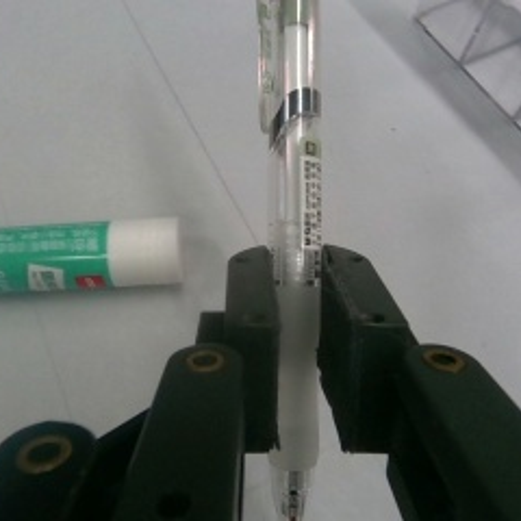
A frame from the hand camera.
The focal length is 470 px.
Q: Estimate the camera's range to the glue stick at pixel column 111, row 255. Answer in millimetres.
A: 169 millimetres
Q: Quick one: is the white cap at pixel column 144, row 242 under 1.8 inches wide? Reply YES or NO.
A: YES
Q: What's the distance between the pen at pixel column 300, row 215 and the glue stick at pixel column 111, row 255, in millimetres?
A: 100 millimetres
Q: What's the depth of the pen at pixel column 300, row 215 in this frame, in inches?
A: 3.5 inches
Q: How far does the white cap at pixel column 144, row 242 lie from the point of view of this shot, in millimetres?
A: 171 millimetres
